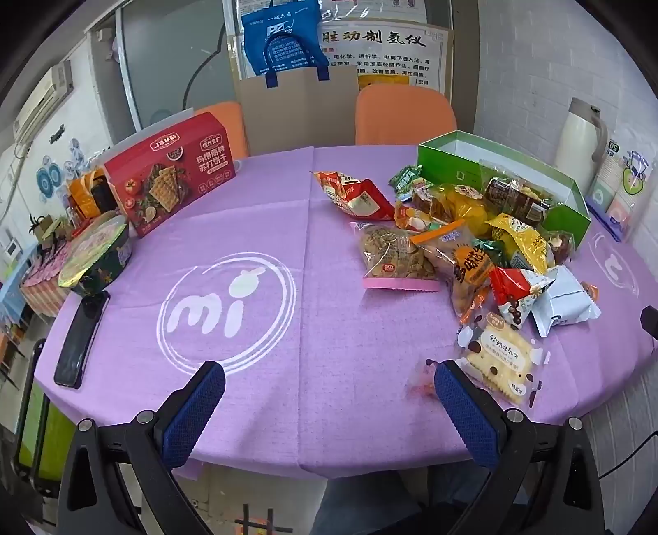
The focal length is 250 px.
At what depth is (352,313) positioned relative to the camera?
214 mm

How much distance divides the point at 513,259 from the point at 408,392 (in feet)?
0.54

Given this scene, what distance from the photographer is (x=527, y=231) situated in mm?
183

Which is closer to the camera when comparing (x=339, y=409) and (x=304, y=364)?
(x=339, y=409)

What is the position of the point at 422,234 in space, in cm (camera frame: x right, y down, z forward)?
(8.1, -4.8, 20.9)

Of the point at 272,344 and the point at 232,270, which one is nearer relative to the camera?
the point at 272,344

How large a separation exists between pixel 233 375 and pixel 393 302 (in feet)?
0.49

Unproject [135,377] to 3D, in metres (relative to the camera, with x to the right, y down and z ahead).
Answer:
(-0.186, 0.083, 0.177)

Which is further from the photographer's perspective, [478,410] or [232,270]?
[232,270]

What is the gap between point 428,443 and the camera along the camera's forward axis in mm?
138

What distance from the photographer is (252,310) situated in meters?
0.22

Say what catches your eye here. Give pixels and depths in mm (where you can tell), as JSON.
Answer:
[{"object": "cracker packet", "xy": [499, 362], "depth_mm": 154}, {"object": "black phone", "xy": [80, 338]}, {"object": "round tin", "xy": [99, 255]}, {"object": "red cracker box", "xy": [173, 173], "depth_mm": 339}]

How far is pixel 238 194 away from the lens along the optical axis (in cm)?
38.8

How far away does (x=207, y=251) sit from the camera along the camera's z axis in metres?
0.29

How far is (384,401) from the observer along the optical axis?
162 millimetres

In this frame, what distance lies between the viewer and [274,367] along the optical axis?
0.608ft

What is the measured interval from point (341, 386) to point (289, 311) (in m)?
0.08

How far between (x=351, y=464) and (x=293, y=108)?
94.7cm
